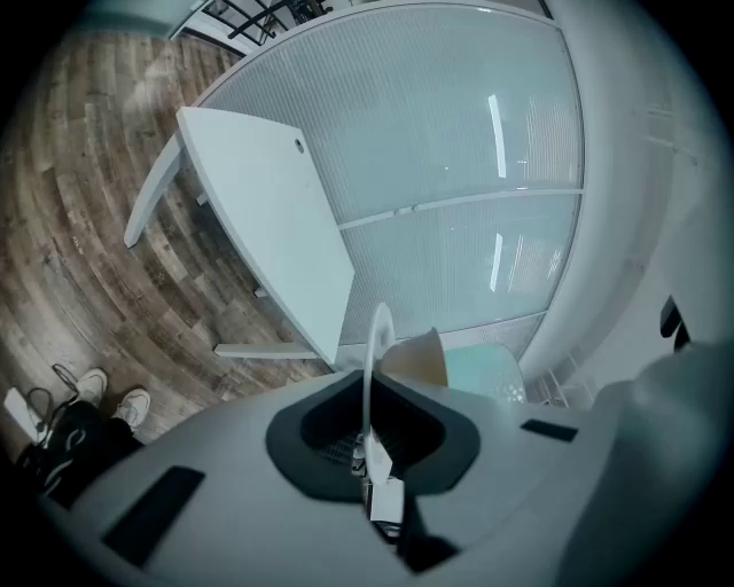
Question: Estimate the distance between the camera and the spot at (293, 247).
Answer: The spot at (293, 247) sits 48.0 centimeters from the camera.

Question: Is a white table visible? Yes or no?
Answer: Yes.

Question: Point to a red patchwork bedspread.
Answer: I can't tell, because I don't see any red patchwork bedspread.

